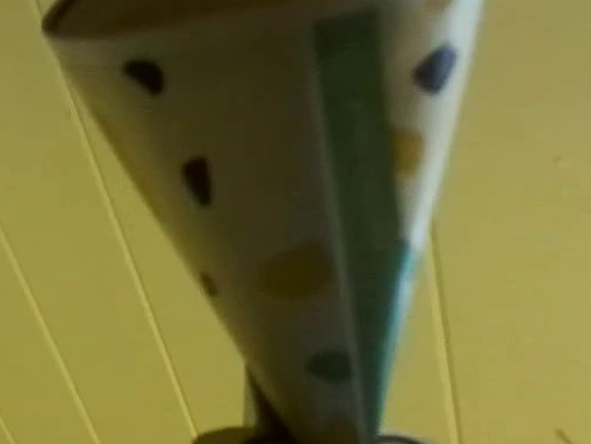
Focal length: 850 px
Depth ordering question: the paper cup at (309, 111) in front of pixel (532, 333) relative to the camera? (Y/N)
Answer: Y
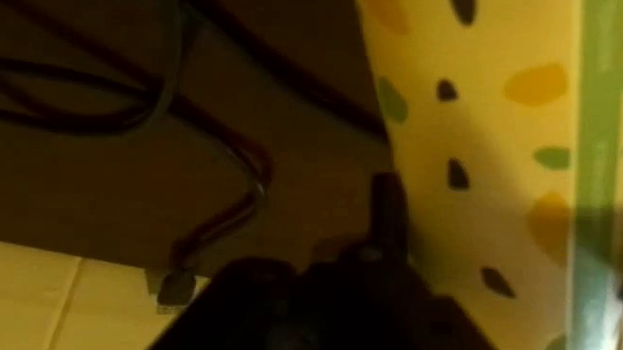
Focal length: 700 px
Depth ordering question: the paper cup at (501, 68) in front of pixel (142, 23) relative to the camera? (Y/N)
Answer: Y
